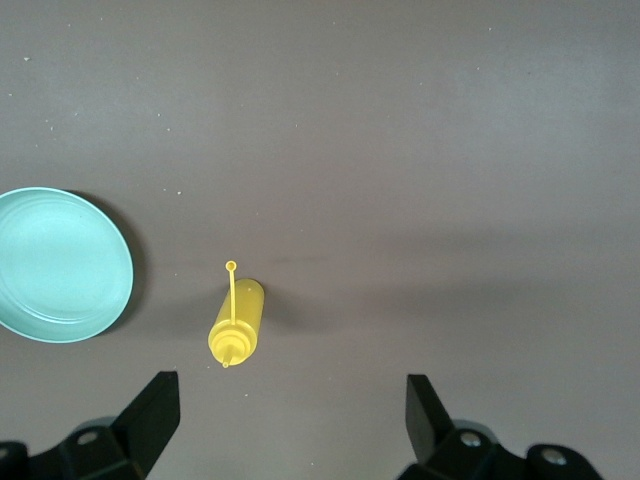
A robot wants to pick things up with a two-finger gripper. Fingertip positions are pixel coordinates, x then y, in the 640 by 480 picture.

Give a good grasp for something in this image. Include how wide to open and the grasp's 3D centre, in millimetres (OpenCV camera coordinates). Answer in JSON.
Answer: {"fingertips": [[204, 341], [266, 323]], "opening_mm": 67, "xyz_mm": [-89, 93, 396]}

